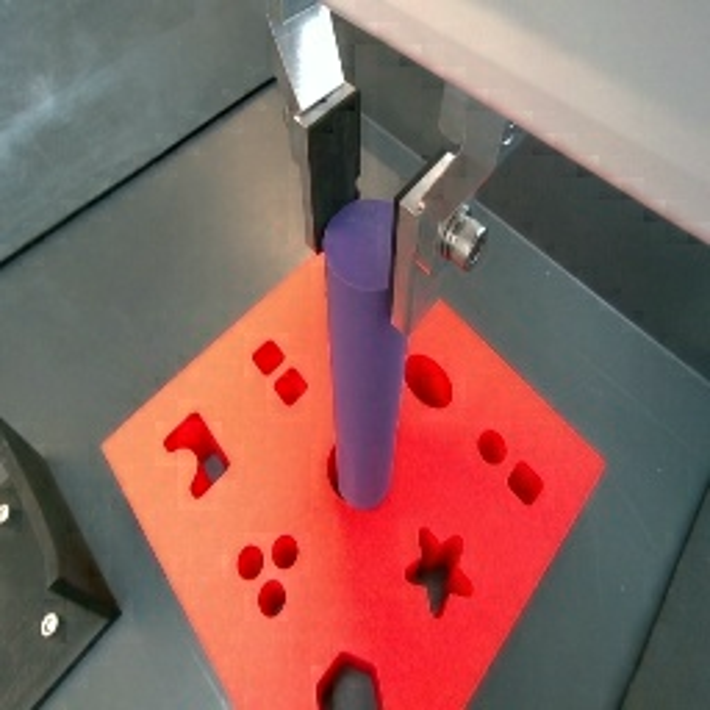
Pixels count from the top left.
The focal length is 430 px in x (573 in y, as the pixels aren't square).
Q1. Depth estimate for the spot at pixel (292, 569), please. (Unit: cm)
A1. 24.1cm

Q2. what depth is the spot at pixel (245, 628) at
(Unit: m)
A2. 0.228m

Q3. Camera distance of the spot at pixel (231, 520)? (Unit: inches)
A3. 10.0in

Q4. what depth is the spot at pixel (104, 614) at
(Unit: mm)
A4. 262mm

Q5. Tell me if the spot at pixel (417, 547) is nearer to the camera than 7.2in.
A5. nope

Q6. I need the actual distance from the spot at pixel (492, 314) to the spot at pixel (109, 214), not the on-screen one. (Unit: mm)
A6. 379mm

